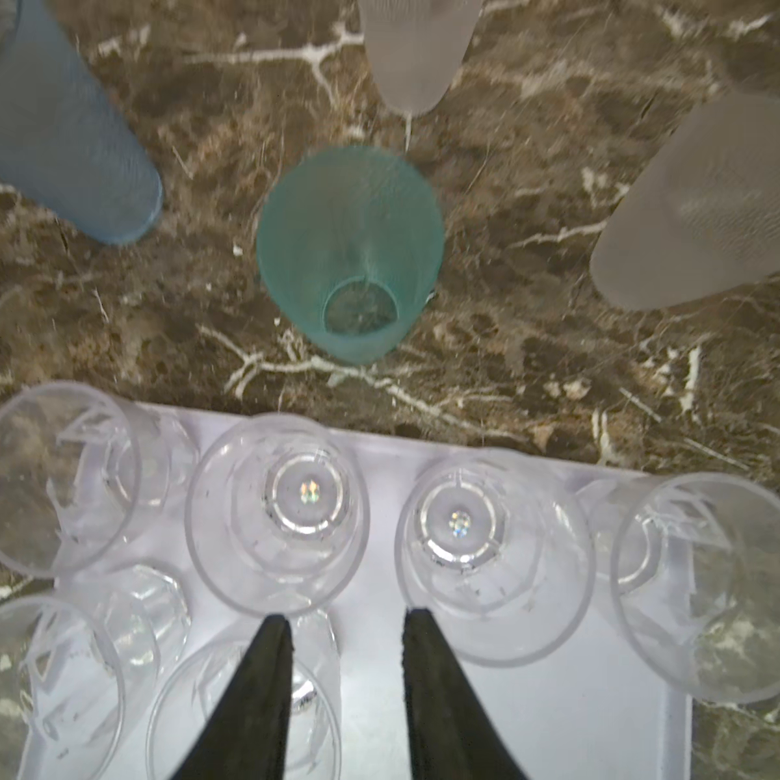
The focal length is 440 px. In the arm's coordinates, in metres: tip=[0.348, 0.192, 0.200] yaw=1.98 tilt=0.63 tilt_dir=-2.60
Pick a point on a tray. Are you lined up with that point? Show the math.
Tray: at (589, 719)
Going straight down, the gripper lands at: (365, 548)
Gap right in the image ≈ 0.124 m
Gap up in the image ≈ -0.105 m
Image right, in the arm's axes = (cos(yaw), sin(yaw)) = (cos(1.98), sin(1.98)) = (-0.398, 0.917)
Image up, in the arm's axes = (-sin(yaw), cos(yaw)) = (-0.917, -0.398)
Move = gap right × image right + gap up × image up = 0.124 × (-0.398, 0.917) + (-0.105) × (-0.917, -0.398) = (0.047, 0.155) m
New position = tip + move = (0.348, 0.192) + (0.047, 0.155) = (0.395, 0.347) m
Length of the move = √(0.047² + 0.155²) = 0.162 m
Lined up (within 0.02 m)? 0.162 ≥ 0.02, so no
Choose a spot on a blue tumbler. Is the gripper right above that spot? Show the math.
Blue tumbler: at (38, 99)
Going straight down, the gripper lands at: (365, 548)
Gap right in the image ≈ -0.144 m
Gap up in the image ≈ 0.188 m
Image right, in the arm's axes = (cos(yaw), sin(yaw)) = (cos(1.98), sin(1.98)) = (-0.398, 0.917)
Image up, in the arm's axes = (-sin(yaw), cos(yaw)) = (-0.917, -0.398)
Move = gap right × image right + gap up × image up = -0.144 × (-0.398, 0.917) + 0.188 × (-0.917, -0.398) = (-0.115, -0.207) m
New position = tip + move = (0.348, 0.192) + (-0.115, -0.207) = (0.233, -0.015) m
Length of the move = √((-0.115)² + (-0.207)²) = 0.237 m
Lined up (within 0.02 m)? 0.237 ≥ 0.02, so no
